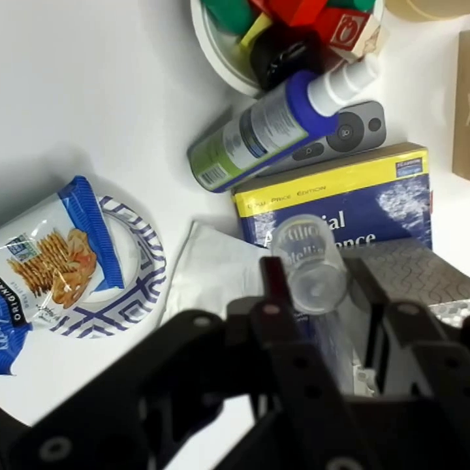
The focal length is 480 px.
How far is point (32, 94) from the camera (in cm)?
42.6
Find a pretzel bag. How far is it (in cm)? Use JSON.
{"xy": [3, 288], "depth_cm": 41.6}
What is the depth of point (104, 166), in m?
0.46
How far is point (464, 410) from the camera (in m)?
0.08
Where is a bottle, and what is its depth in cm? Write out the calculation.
Pixel: (290, 118)
Opposite edges: (271, 91), (301, 146)
Apparent size = √((301 − 271)² + (146 − 91)²) = 63 px
True size ≈ 4.4 cm
Depth = focal length × true size ÷ apparent size = 480 × 4.4 ÷ 63 = 33.5 cm
